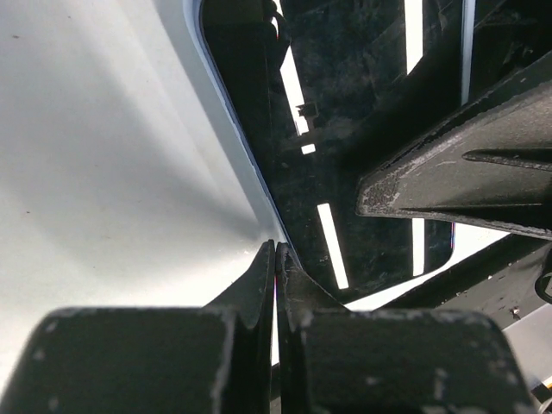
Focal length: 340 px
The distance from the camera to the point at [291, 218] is 13.8 cm.
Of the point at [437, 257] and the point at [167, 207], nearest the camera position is the point at [167, 207].
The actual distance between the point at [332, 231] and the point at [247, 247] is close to 4.0 cm.
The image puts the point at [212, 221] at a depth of 13.9 cm.
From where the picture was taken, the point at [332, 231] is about 14.4 cm away.
